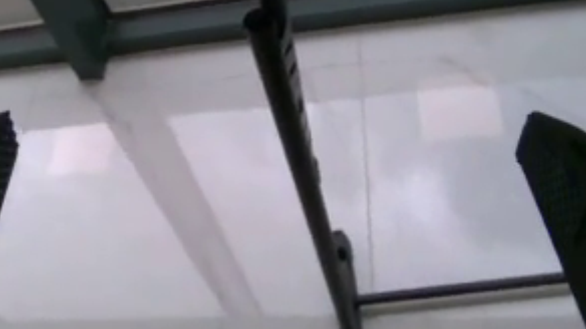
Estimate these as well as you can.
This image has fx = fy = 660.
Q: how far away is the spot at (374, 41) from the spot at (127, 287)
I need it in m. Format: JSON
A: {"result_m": 0.74}
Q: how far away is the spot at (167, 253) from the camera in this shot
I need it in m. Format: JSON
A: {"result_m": 1.23}
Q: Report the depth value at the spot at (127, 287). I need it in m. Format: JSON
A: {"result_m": 1.20}
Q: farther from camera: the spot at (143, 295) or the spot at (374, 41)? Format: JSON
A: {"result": "spot at (374, 41)"}
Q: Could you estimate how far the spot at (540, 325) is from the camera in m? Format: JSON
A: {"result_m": 1.09}
